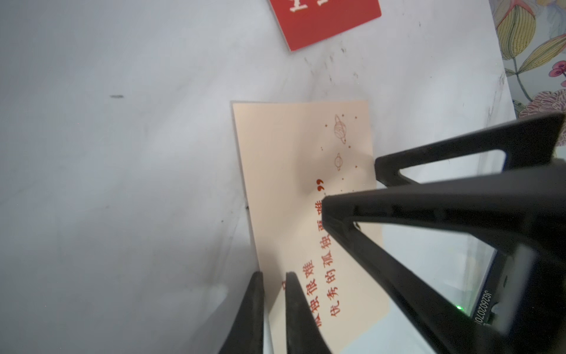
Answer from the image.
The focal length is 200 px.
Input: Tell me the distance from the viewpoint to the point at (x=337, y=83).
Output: 12.4 cm
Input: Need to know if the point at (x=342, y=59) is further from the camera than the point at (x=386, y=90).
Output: no
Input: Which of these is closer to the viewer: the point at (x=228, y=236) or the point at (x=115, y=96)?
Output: the point at (x=115, y=96)
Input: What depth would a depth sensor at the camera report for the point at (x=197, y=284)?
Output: 8.6 cm
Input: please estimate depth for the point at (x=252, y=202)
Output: 9.8 cm
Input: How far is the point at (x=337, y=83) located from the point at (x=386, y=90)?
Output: 4.8 cm
